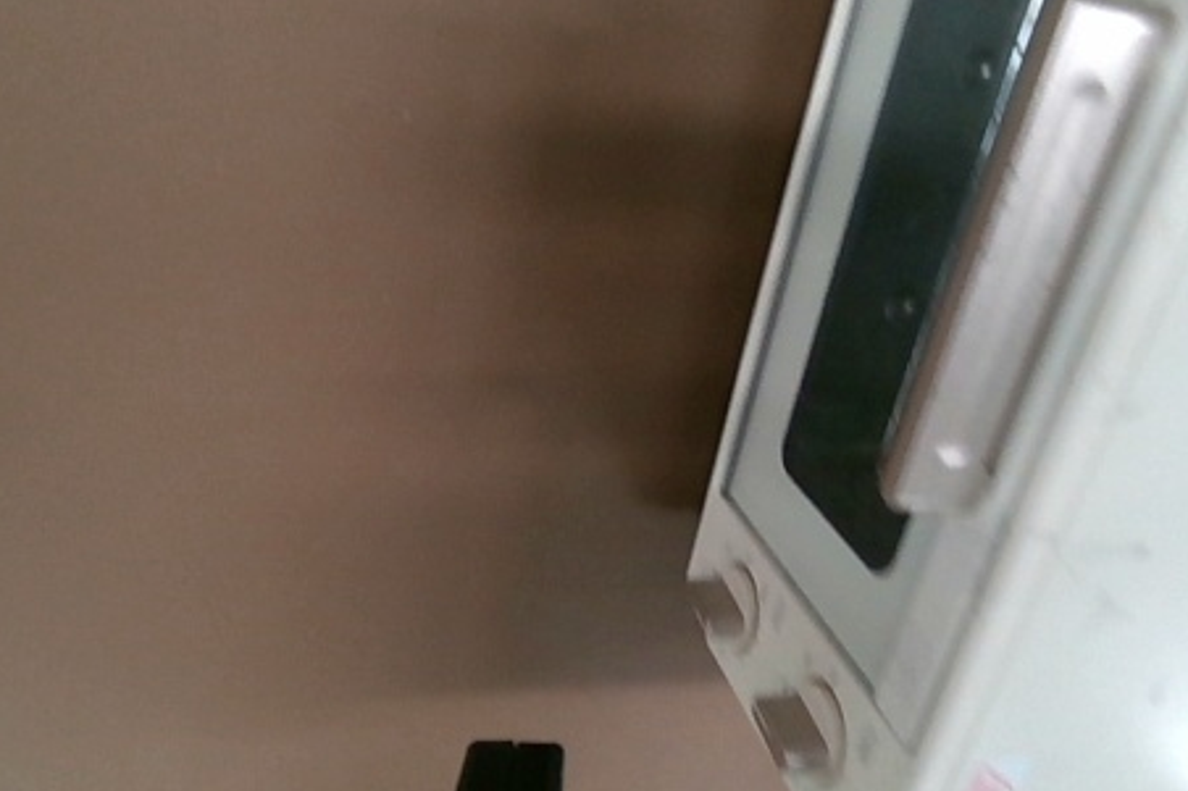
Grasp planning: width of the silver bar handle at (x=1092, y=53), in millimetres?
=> It's about 28 mm across.
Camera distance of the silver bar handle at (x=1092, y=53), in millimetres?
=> 228 mm.
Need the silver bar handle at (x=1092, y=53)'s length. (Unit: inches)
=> Roughly 5.2 in at its longest.
